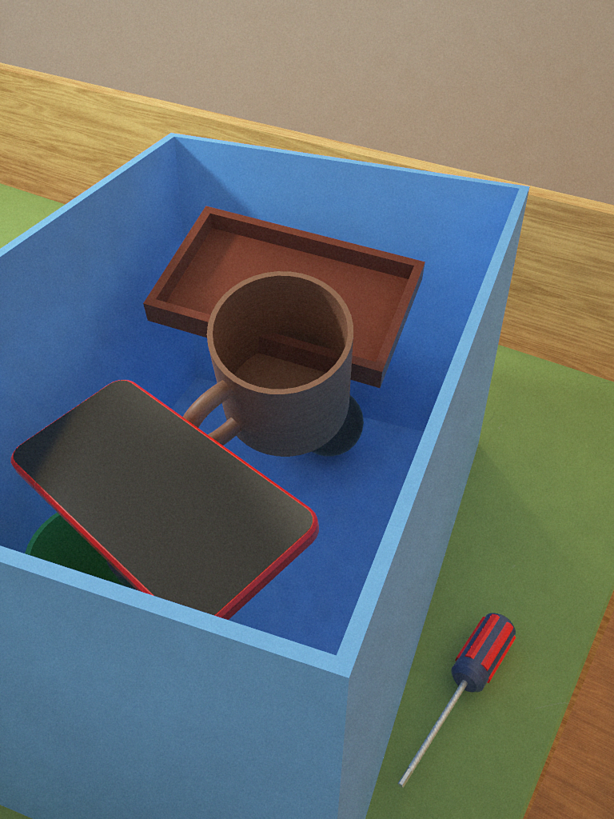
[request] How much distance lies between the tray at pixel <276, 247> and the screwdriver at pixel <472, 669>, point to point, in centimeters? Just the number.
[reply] 29.9
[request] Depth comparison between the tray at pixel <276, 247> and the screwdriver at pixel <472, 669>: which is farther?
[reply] tray
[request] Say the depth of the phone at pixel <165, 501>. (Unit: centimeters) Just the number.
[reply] 35.9
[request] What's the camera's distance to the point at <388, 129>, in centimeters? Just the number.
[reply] 255.5
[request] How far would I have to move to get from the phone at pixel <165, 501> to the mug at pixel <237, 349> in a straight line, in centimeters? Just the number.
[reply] 13.6
